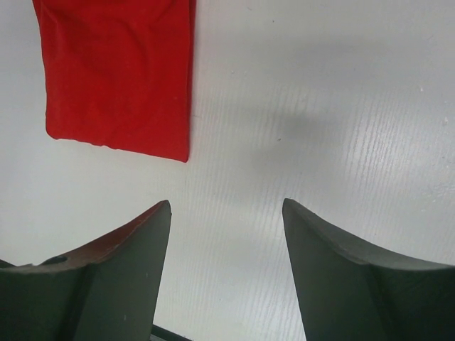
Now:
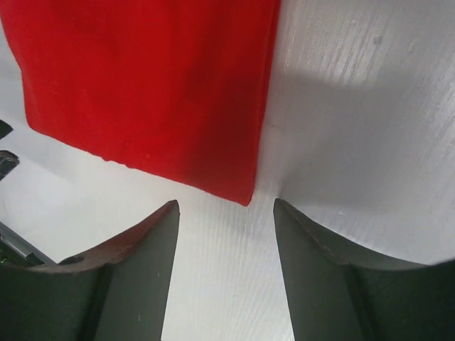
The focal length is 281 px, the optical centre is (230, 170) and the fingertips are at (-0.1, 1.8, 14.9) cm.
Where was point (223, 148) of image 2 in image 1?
[170, 126]
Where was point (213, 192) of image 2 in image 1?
[165, 156]
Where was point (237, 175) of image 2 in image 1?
[178, 141]
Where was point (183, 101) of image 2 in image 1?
[149, 102]
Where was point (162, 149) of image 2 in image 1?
[136, 132]
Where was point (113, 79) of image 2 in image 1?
[111, 95]
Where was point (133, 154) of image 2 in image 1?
[119, 138]
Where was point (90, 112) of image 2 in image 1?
[95, 116]
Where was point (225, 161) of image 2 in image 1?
[172, 134]
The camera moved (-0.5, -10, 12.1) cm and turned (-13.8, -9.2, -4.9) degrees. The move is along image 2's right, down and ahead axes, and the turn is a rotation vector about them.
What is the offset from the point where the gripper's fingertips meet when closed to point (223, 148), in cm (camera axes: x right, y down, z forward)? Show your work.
Same point in image 1: (170, 126)
Lens distortion: small
Without the rotation = (170, 126) rotated by (13.8, 9.2, 4.9) degrees = (221, 51)
Shift in y = 51 - 148 = -97 px
Pixels from centre = 51 - 170 = -119 px
Depth = (focal length * move down - pixels from centre * move ahead) / shift = (281 * (-10) - (-119) * 12.1) / (-97) = (-2810 - (-1439.9)) / (-97) = -1370.1 / (-97) = 14.1 cm
Right of the camera = (x - centre x) * depth / focal length = (223 - 230) * 14.1 / 281 = -0.4 cm
Down from the camera = (y - centre y) * depth / focal length = (148 - 170) * 14.1 / 281 = -1.1 cm
From the fingertips = (right, down, depth) - fingertips = (-0.4, -1.1, 14.1) - (-0.1, 1.8, 14.9) = (-0.3, -2.9, -0.8) cm
Between the fingers? no
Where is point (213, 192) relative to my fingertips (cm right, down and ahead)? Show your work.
Same point in image 1: (165, 156)
Lens distortion: small
Without the rotation = (165, 156) rotated by (13.8, 9.2, 4.9) degrees = (214, 83)
Shift in y = 83 - 192 = -109 px
Pixels from centre = 83 - 170 = -87 px
Depth = (focal length * move down - pixels from centre * move ahead) / shift = (281 * (-10) - (-87) * 12.1) / (-109) = (-2810 - (-1052.7)) / (-109) = -1757.3 / (-109) = 16.1 cm
Right of the camera = (x - centre x) * depth / focal length = (213 - 230) * 16.1 / 281 = -1.0 cm
Down from the camera = (y - centre y) * depth / focal length = (192 - 170) * 16.1 / 281 = 1.3 cm
From the fingertips = (right, down, depth) - fingertips = (-1.0, 1.3, 16.1) - (-0.1, 1.8, 14.9) = (-0.9, -0.5, 1.2) cm
Between the fingers? maybe
